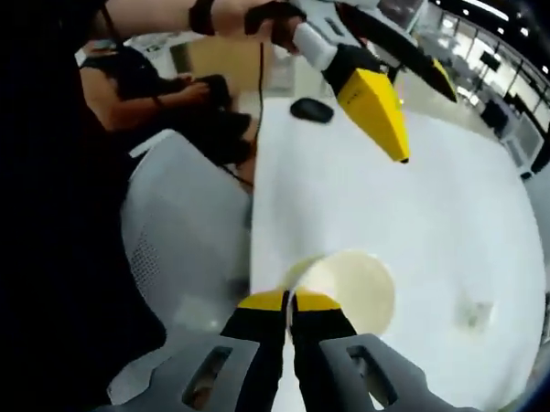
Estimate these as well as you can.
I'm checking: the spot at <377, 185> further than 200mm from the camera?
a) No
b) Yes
b
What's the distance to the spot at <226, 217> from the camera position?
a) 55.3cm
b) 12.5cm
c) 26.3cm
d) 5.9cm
c
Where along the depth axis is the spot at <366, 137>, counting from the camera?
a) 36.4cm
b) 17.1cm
a
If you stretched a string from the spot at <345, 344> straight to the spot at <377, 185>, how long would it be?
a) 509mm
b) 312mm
b
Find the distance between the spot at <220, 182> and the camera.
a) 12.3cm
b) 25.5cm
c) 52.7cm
b
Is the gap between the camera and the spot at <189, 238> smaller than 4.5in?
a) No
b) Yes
a
